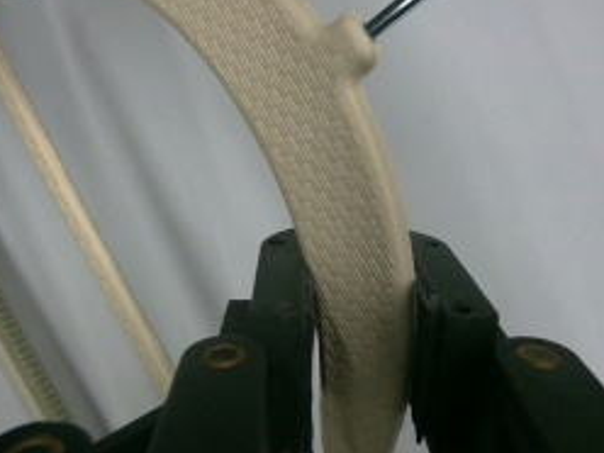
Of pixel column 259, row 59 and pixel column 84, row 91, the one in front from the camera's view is pixel column 259, row 59.
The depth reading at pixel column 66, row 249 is 160 millimetres.
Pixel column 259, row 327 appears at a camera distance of 75 millimetres.
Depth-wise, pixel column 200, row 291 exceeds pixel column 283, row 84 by 92 millimetres.
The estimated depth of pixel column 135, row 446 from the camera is 63 millimetres.
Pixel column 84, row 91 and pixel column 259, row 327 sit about 127 millimetres from each other.
